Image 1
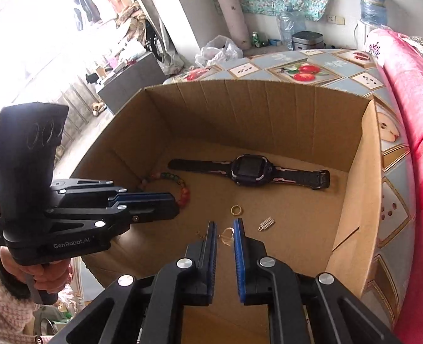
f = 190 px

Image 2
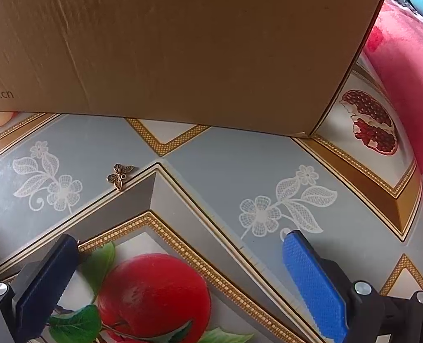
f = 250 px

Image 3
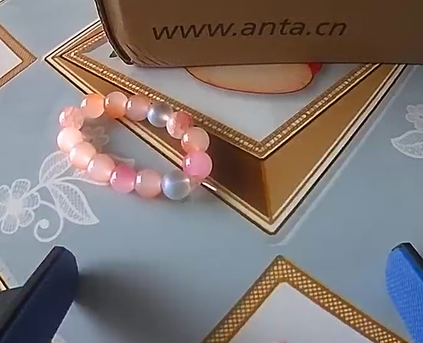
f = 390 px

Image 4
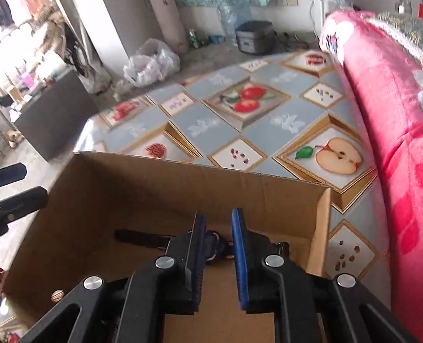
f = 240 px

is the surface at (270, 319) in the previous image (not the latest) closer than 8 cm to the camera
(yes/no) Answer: No
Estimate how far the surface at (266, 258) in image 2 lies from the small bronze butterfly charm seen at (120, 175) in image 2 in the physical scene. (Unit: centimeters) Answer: 8.5 cm
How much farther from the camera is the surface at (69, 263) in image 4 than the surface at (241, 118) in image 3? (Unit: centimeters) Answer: 12.6 cm
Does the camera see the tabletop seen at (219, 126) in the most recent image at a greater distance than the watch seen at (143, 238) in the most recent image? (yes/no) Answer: Yes
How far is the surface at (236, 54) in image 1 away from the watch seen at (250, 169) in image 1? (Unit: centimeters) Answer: 157.9 cm
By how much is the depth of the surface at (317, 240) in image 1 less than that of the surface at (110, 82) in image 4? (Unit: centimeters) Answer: 159.8 cm
